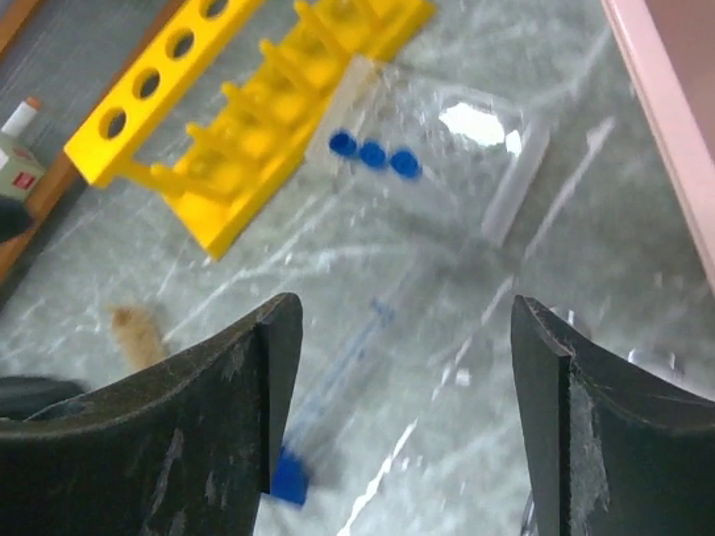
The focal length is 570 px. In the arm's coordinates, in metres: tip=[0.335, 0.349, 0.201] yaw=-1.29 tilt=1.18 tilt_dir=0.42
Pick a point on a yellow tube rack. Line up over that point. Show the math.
Yellow tube rack: pixel (369, 13)
Where the gripper would land: (524, 362)
Error right in the picture ≈ -0.086 m
Error up in the picture ≈ 0.226 m
Picture right, in the arm's axes = (cos(yaw), sin(yaw)) = (cos(-1.29), sin(-1.29)) = (0.277, -0.961)
Picture up, in the arm's axes = (-sin(yaw), cos(yaw)) = (0.961, 0.277)
Move = error right × picture right + error up × picture up = -0.086 × (0.277, -0.961) + 0.226 × (0.961, 0.277) = (0.193, 0.145) m
Target = tip + move = (0.335, 0.349) + (0.193, 0.145) = (0.528, 0.494) m
Distance to move = √(0.193² + 0.145²) = 0.241 m
Lined up before the move (within 0.02 m)? 0.241 ≥ 0.02, so no
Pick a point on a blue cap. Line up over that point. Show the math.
Blue cap: pixel (403, 161)
Where the gripper would land: (524, 362)
Error right in the picture ≈ -0.043 m
Error up in the picture ≈ 0.094 m
Picture right, in the arm's axes = (cos(yaw), sin(yaw)) = (cos(-1.29), sin(-1.29)) = (0.277, -0.961)
Picture up, in the arm's axes = (-sin(yaw), cos(yaw)) = (0.961, 0.277)
Move = error right × picture right + error up × picture up = -0.043 × (0.277, -0.961) + 0.094 × (0.961, 0.277) = (0.078, 0.067) m
Target = tip + move = (0.335, 0.349) + (0.078, 0.067) = (0.413, 0.416) m
Distance to move = √(0.078² + 0.067²) = 0.103 m
Lined up before the move (within 0.02 m)? 0.103 ≥ 0.02, so no
